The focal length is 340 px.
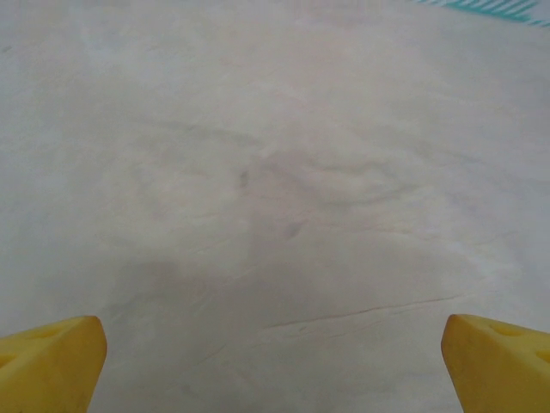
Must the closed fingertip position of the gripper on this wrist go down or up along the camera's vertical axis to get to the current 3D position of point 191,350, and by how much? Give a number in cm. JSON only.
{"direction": "down", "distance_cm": 2.5}

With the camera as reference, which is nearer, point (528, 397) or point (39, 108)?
point (528, 397)

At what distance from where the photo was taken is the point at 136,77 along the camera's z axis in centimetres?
23.0

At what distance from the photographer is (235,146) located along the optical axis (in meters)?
0.205

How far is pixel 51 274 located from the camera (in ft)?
0.499

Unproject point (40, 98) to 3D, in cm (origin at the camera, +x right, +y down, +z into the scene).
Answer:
(-14.4, -6.8, 20.9)

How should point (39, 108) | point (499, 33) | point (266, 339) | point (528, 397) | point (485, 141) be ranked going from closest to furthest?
point (528, 397) → point (266, 339) → point (39, 108) → point (485, 141) → point (499, 33)

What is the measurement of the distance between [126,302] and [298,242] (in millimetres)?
86

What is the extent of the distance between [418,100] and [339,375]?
202 mm

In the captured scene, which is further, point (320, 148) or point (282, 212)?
point (320, 148)

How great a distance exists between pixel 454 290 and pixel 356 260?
5.2 cm

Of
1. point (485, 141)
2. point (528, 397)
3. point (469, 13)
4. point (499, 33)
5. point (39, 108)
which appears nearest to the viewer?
point (528, 397)

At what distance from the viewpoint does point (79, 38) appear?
24.6 cm

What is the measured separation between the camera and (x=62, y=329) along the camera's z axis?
0.263 feet

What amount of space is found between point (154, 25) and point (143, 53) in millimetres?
38

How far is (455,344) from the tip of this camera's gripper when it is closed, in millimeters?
48

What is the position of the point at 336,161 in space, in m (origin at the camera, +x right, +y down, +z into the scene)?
(0.041, -0.028, 0.207)

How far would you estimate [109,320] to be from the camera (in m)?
0.144

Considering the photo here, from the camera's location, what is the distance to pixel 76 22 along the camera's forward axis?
0.255 meters

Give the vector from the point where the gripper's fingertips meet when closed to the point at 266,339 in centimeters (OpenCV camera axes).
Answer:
(-0.2, 2.2, 5.5)

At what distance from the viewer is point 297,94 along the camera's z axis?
0.780ft

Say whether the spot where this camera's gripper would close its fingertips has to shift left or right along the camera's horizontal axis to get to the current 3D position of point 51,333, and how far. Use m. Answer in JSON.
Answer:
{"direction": "left", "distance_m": 0.052}

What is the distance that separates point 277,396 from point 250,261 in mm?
60

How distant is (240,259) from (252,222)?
0.87 inches

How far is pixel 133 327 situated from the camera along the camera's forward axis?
0.472 feet

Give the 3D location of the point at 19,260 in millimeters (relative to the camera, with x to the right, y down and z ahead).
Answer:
(-115, 24, 154)

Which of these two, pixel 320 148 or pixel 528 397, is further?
pixel 320 148
